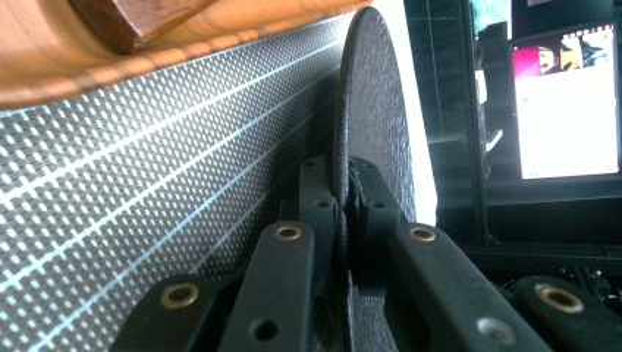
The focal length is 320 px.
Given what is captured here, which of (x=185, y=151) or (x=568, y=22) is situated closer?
(x=185, y=151)

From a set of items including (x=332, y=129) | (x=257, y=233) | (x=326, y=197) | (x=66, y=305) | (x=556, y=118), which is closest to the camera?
(x=66, y=305)

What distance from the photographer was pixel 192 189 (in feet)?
0.30

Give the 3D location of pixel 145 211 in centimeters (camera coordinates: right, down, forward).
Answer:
(-4.0, 0.9, 7.8)

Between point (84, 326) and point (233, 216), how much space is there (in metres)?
0.05

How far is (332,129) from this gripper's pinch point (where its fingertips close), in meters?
0.07

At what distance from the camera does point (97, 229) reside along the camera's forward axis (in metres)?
0.07

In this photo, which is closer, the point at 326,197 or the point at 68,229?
the point at 68,229

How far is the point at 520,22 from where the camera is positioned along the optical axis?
1369mm

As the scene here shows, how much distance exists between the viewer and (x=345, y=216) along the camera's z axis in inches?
3.46

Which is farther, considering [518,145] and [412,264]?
[518,145]

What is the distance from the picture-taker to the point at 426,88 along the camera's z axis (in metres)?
1.77

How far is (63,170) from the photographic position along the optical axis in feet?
0.21

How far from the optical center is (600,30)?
1.30 metres

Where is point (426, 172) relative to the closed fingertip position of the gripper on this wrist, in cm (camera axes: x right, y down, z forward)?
(14.3, -1.1, 30.6)

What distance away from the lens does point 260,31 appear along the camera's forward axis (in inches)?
3.86

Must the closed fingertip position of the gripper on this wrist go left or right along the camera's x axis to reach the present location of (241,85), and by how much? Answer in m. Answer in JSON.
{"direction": "left", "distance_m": 0.033}

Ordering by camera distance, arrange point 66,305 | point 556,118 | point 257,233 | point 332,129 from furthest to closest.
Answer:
point 556,118, point 332,129, point 257,233, point 66,305

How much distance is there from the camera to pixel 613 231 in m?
1.32

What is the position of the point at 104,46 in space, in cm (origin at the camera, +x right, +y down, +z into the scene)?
(-4.4, -2.8, 6.7)

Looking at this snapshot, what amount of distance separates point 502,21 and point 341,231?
149.4cm

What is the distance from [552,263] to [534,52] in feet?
2.98

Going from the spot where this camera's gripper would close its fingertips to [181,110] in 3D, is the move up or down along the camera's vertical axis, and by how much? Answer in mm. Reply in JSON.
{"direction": "up", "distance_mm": 25}

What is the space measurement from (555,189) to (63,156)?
1.79 m

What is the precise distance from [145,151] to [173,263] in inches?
1.17

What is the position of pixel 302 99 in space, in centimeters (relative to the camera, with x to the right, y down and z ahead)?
(-0.3, -3.6, 15.0)

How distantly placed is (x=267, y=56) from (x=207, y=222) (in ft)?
0.23
